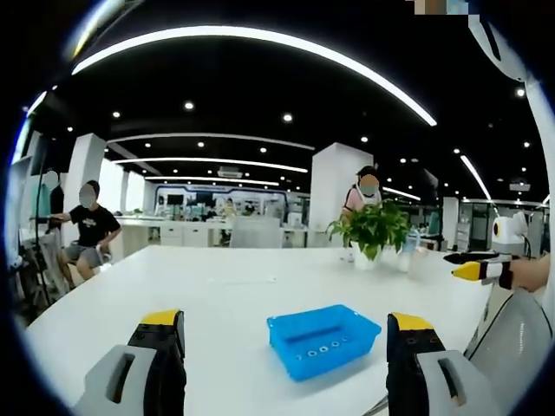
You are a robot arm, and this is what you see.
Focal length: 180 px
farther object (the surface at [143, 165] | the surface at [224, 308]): The surface at [143, 165].
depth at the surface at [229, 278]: 0.60 m.
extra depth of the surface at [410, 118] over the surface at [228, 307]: 1.62 m.
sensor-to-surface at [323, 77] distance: 1.70 m.
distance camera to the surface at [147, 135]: 2.76 m.
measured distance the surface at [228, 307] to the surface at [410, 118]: 3.25 m.
